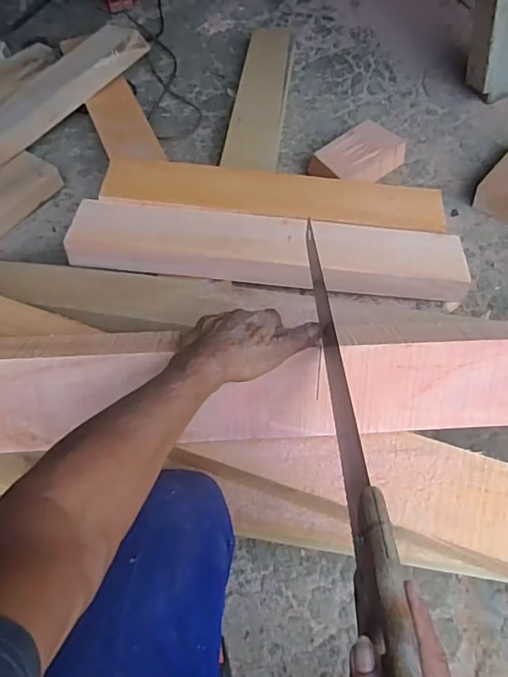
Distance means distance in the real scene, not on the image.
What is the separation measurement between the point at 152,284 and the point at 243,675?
0.598m

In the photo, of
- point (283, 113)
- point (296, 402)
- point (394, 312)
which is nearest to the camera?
point (296, 402)

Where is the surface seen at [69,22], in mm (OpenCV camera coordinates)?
(-576, -1004, 1730)

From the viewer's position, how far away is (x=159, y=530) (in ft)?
1.817

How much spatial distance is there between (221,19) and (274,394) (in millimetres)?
1479

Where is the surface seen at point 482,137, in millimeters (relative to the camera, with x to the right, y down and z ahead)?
(547, -477, 1225)

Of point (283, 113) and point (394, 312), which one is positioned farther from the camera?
point (283, 113)

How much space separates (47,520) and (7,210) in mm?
1082

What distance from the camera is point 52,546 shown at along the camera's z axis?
311 mm

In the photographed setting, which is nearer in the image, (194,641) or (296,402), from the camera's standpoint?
(194,641)

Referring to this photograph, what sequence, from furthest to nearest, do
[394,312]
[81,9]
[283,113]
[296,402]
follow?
1. [81,9]
2. [283,113]
3. [394,312]
4. [296,402]

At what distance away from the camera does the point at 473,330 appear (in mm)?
621

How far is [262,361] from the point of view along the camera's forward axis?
542 mm

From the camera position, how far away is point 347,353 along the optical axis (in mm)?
594

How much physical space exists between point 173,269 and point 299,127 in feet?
1.919

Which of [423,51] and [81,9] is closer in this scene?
[423,51]

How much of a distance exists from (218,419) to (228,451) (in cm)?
7.2

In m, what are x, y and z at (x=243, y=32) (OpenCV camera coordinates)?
(-0.022, -0.922, 1.605)

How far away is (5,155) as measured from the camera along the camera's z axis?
1.296 meters

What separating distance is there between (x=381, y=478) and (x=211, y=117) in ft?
3.639

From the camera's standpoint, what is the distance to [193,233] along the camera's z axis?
1002 mm

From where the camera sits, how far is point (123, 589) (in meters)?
0.515

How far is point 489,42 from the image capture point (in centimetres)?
114.3
